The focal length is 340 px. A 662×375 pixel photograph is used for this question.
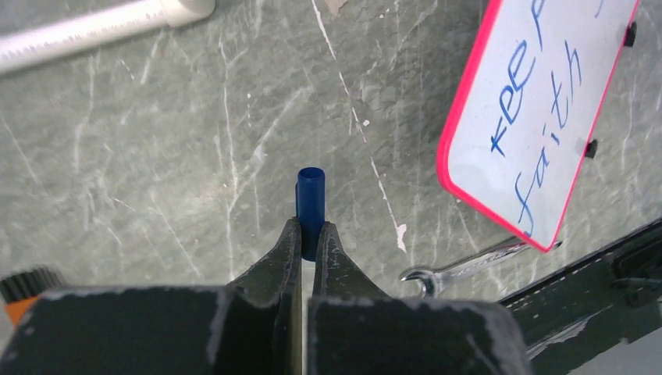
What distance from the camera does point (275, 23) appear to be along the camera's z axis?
0.352 m

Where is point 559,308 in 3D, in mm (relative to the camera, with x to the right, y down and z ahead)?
(290, 150, 422)

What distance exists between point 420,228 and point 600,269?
0.261 metres

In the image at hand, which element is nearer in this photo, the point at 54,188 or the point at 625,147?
the point at 54,188

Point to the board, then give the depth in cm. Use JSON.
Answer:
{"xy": [539, 109], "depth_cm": 27.8}

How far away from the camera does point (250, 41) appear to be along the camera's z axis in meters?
0.347

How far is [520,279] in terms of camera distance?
0.412 m

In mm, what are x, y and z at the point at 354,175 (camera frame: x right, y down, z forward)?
(26, -16, 369)

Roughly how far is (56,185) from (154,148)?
9.3 cm

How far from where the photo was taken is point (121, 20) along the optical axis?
0.301 meters

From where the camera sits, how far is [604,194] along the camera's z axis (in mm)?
437

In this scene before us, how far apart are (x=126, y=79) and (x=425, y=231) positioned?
350 mm

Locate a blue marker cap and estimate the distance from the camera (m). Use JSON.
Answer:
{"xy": [310, 195], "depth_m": 0.133}

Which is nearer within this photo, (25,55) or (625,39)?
(25,55)

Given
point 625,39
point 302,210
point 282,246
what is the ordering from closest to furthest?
point 282,246, point 302,210, point 625,39

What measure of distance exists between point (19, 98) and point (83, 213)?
11.8cm

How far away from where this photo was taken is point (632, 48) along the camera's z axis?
0.447m

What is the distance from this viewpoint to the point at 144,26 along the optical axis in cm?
31.0

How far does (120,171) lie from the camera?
0.323 m
